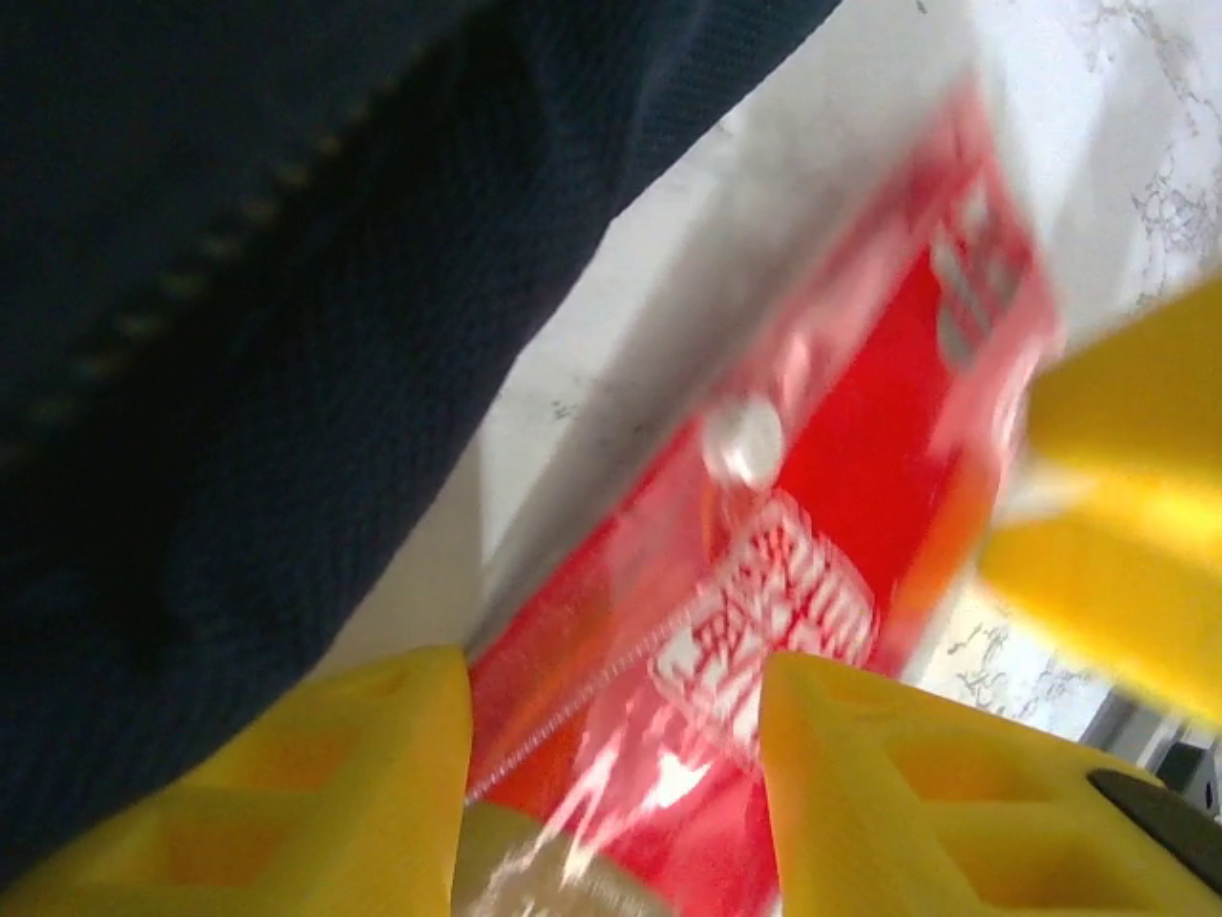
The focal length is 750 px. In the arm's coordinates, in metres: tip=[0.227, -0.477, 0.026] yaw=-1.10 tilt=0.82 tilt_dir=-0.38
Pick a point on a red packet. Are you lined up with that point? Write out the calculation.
Red packet: at (808, 516)
Going straight down, the gripper lands at: (575, 671)
Error right in the image ≈ 0.041 m
Error up in the image ≈ 0.019 m
Image right, in the arm's axes = (cos(yaw), sin(yaw)) = (cos(-1.10), sin(-1.10)) = (0.454, -0.891)
Image up, in the arm's axes = (-sin(yaw), cos(yaw)) = (0.891, 0.454)
Move = error right · image right + error up · image up = 0.041 · (0.454, -0.891) + 0.019 · (0.891, 0.454) = (0.036, -0.028) m
Target = tip + move = (0.227, -0.477) + (0.036, -0.028) = (0.263, -0.505) m
Distance to move = √(0.036² + (-0.028)²) = 0.046 m
Lined up (within 0.02 m)? 0.046 ≥ 0.02, so no
